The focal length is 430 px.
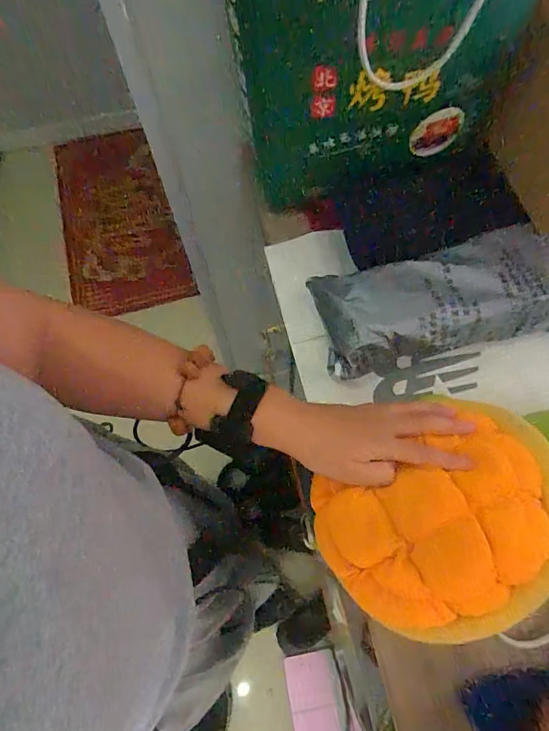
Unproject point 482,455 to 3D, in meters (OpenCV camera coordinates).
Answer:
(0.185, 0.081, 0.370)

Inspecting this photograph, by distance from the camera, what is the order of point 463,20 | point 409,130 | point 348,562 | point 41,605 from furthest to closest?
point 409,130, point 463,20, point 348,562, point 41,605

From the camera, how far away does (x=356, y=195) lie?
1.859 feet

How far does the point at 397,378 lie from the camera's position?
48.6cm

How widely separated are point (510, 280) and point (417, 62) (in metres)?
0.23

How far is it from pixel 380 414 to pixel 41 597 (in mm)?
302

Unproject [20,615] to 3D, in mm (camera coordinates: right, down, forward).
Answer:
(-97, 96, 160)

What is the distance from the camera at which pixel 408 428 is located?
15.25 inches

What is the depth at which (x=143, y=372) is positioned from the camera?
35.3 cm

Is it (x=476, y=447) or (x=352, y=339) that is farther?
(x=352, y=339)

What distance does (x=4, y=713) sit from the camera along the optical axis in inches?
5.70

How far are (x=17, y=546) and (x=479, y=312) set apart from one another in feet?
1.40

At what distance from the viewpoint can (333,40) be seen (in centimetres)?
39.8

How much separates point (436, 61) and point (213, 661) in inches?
25.09

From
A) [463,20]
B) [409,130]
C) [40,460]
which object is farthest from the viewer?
[409,130]

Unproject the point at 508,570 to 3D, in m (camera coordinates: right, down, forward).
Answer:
(0.187, 0.165, 0.327)

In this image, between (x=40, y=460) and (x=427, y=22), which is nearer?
(x=40, y=460)

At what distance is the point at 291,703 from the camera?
3.744ft

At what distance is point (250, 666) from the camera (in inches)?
47.67

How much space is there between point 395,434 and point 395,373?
0.391 feet

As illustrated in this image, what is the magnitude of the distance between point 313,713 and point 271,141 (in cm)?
136.6

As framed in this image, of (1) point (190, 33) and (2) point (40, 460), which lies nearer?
(2) point (40, 460)

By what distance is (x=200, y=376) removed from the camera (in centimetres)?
36.0
